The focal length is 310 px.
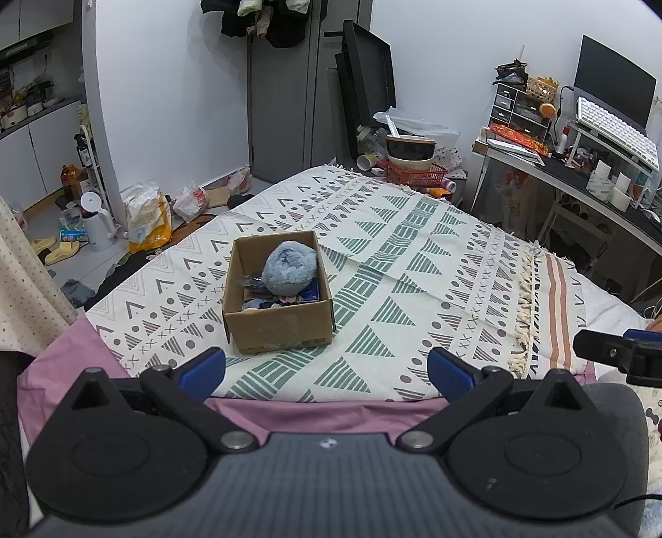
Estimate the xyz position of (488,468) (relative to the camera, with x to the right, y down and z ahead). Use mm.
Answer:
(33, 40, 48)

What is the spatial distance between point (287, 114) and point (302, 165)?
0.32 m

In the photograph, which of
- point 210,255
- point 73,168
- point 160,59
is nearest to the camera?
point 210,255

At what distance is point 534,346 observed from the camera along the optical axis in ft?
1.53

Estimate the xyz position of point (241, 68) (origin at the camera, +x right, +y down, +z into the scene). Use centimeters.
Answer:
(-50.7, -122.3, 146.9)

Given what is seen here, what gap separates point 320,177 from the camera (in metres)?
0.93

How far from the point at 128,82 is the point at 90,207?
2.077 ft

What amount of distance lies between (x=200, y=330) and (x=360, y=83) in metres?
0.90

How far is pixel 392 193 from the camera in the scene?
2.896 feet

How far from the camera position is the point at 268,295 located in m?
0.56

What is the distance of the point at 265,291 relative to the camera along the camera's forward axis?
55.6cm

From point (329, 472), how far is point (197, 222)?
164.9 centimetres

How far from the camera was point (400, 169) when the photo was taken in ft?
2.97

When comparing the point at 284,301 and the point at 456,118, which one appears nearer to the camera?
the point at 284,301

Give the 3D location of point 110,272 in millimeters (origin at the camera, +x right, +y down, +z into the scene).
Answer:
(-929, -14, 1082)

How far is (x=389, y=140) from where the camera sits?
2.899ft

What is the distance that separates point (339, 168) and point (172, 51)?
42.75 inches

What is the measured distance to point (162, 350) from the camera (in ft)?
1.51

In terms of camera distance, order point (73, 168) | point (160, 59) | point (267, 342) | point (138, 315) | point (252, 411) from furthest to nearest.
point (73, 168) > point (160, 59) > point (138, 315) > point (267, 342) > point (252, 411)

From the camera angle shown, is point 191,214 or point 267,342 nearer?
point 267,342

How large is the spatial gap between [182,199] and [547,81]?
69.22 inches

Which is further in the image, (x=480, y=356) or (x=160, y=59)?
(x=160, y=59)

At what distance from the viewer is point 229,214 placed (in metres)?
0.77
